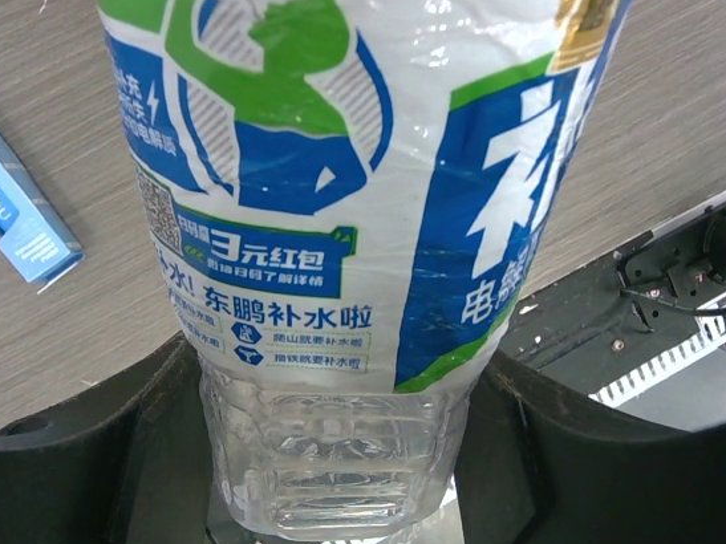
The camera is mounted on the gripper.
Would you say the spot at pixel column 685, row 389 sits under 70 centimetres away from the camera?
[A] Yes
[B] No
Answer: [A]
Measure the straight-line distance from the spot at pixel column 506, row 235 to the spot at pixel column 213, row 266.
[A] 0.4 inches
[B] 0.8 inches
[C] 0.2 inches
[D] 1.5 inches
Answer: [D]
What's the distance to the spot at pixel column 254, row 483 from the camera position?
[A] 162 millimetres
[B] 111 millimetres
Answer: [B]
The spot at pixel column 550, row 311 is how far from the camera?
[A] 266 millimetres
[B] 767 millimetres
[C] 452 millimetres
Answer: [C]
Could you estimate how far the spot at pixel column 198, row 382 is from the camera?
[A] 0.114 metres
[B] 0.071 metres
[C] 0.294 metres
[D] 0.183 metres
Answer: [A]
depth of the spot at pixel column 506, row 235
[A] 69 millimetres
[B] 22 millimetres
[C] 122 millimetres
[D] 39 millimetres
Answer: [A]
